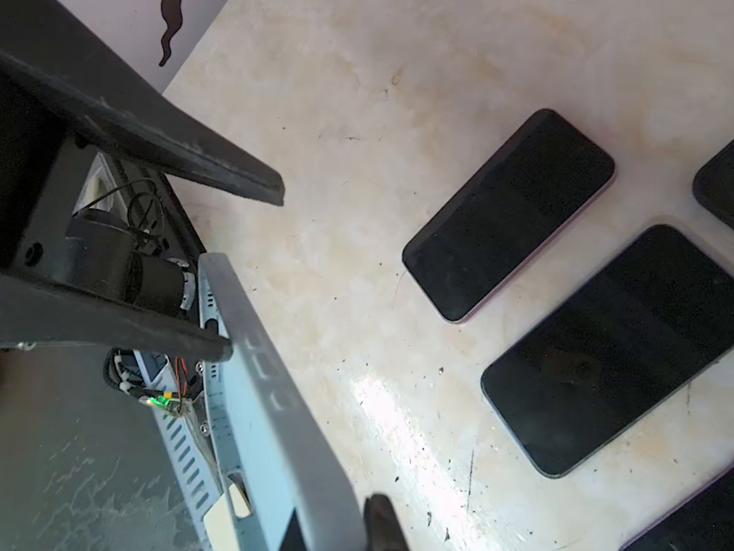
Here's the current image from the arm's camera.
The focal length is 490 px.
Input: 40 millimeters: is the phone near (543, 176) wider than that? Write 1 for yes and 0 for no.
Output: 1
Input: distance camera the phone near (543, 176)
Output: Roughly 0.33 meters.
